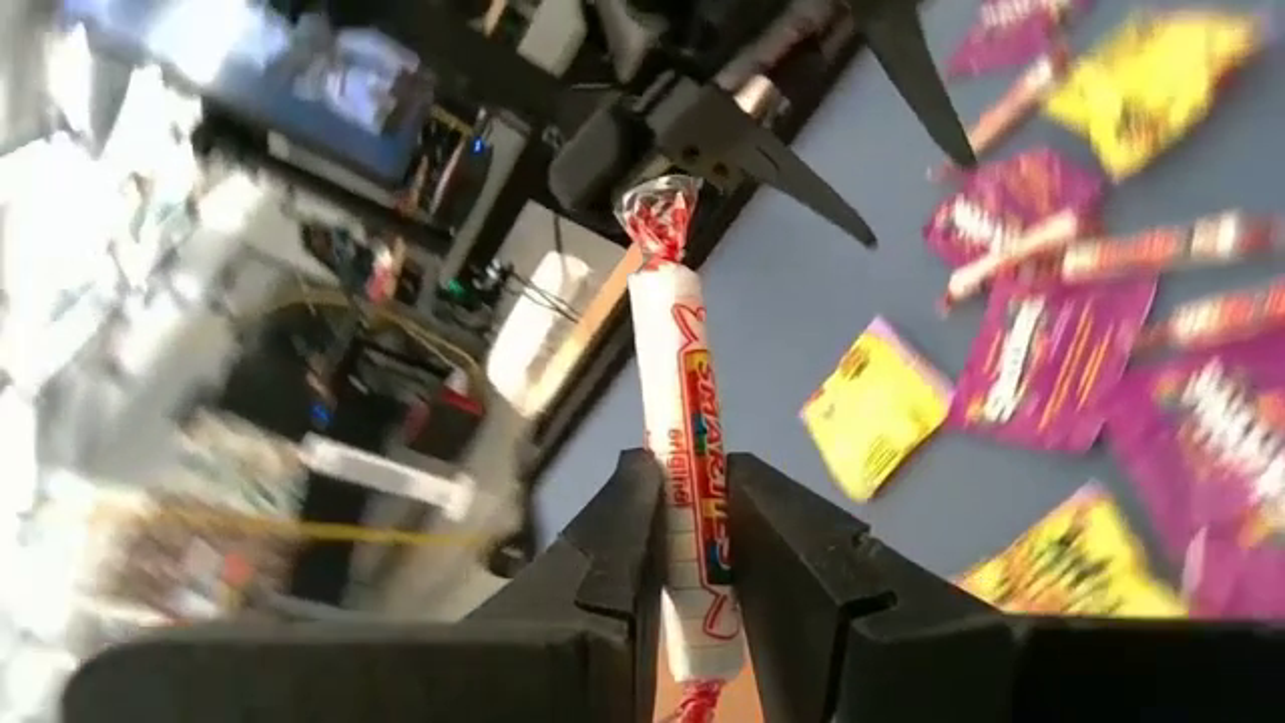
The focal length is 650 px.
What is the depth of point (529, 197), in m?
1.048
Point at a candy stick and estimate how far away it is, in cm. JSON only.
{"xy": [1055, 231], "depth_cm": 30.3}
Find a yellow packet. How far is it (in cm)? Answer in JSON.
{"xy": [876, 408], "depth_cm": 35.5}
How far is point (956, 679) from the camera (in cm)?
4.5
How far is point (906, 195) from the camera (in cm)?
41.5
